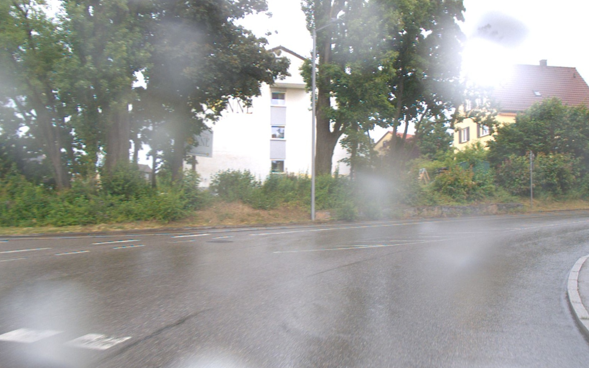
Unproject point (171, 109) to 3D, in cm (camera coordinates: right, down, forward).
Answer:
(-530, -305, 2615)

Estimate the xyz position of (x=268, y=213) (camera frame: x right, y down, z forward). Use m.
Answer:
(-1.09, 1.17, 25.83)

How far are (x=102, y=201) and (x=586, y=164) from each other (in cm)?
2820

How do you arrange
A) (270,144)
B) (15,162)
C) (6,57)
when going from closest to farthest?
(6,57) < (15,162) < (270,144)

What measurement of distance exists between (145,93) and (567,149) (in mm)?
25675

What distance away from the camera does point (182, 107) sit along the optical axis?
26728 mm

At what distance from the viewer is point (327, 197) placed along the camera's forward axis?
90.9ft

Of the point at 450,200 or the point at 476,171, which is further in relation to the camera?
the point at 476,171

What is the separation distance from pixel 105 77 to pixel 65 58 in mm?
4038

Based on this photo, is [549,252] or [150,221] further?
[150,221]

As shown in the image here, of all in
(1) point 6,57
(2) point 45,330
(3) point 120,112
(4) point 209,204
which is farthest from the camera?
(4) point 209,204

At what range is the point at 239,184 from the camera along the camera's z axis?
89.3 feet

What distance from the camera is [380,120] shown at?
33.2 meters

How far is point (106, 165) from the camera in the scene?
23.9m

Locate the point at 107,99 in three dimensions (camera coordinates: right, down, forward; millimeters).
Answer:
(-6845, -2952, 22305)

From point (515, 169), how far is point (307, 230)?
718 inches

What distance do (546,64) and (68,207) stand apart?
5252 cm

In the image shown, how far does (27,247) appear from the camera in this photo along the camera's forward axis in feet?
50.5

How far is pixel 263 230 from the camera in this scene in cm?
2148

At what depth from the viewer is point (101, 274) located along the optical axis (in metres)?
10.5

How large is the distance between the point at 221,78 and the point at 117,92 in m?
4.35

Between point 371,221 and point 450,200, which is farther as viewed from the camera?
point 450,200

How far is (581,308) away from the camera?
7478mm
